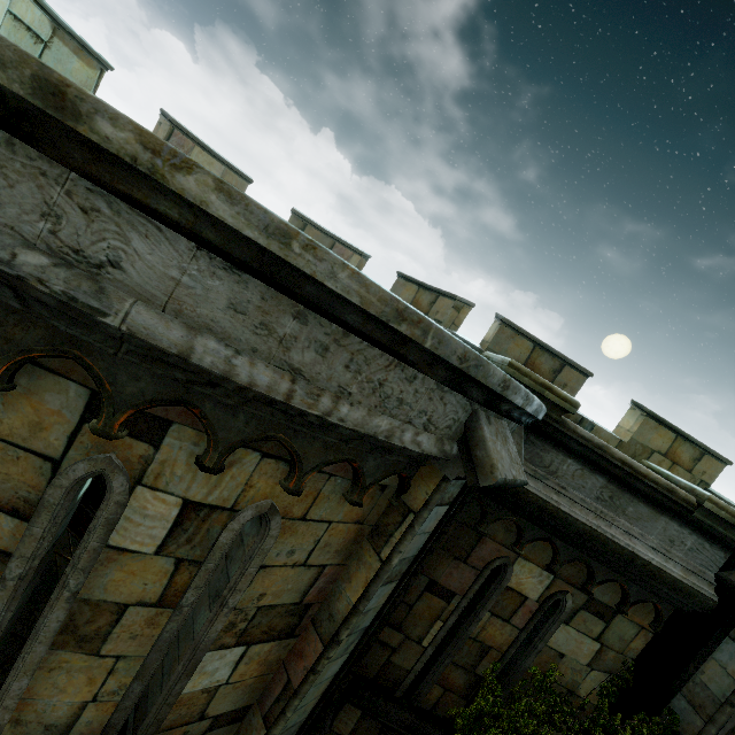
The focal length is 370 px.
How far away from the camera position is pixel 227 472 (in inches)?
93.3

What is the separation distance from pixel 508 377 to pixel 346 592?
237 centimetres

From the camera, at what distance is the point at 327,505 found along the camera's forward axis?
113 inches

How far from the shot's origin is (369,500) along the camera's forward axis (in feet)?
10.3

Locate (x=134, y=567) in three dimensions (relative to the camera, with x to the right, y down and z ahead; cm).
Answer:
(-150, 129, 237)

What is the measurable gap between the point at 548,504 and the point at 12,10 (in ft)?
32.4

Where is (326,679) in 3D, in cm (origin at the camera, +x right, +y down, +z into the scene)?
(-40, 305, 360)

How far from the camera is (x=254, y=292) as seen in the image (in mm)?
1840

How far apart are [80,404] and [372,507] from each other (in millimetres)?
2242

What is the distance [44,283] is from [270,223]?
3.34 feet

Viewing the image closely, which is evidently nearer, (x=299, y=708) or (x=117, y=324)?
(x=117, y=324)

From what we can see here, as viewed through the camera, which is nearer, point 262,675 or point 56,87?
point 56,87

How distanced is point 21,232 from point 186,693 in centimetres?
349

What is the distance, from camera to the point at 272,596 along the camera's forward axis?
3.01 m

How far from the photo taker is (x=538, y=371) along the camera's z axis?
8102 millimetres

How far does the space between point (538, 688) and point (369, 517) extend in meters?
4.04

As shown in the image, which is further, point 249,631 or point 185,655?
point 249,631

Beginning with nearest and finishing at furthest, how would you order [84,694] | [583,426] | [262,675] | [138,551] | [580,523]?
1. [138,551]
2. [84,694]
3. [262,675]
4. [580,523]
5. [583,426]

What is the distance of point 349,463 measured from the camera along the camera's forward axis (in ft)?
8.85

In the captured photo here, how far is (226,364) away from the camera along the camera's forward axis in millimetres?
1868

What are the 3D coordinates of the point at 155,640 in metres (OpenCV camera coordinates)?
(-1.51, 1.94, 2.62)

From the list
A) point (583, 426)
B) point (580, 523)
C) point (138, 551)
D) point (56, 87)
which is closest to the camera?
point (56, 87)

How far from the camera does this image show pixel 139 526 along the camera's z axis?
2293 millimetres
